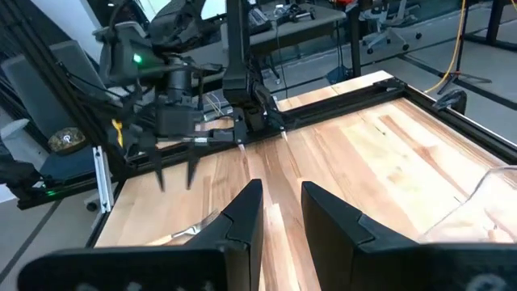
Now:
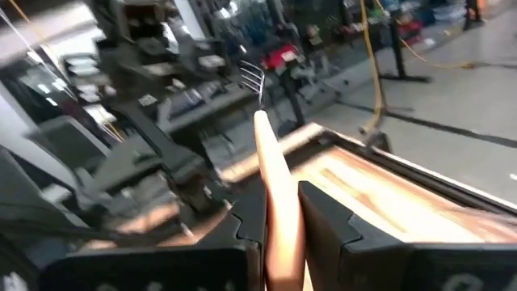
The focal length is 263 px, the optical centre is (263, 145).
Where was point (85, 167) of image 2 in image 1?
hidden
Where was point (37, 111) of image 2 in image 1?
[104, 12]
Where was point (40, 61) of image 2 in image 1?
out of view
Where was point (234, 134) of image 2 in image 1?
[283, 71]
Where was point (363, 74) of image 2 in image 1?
[440, 30]
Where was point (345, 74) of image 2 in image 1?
[420, 26]
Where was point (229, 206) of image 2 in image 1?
[283, 132]
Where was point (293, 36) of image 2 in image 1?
out of view
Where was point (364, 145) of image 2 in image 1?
[437, 100]
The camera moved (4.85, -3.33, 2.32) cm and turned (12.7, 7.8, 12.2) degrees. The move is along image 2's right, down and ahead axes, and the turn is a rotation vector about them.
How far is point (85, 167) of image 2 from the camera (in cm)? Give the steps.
Match in image 1: hidden, so can't triangulate
Estimated depth ~ 192.9 cm
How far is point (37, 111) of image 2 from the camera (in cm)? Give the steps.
Match in image 1: (104, 12)
Lens distortion: small
With the camera's turn undone = (104, 12) rotated by (-12.7, -7.8, -12.2) degrees = (45, 109)
Disparity in x = 45 - 37 = 8 px, too small to triangulate
Estimated depth ~ 285.3 cm
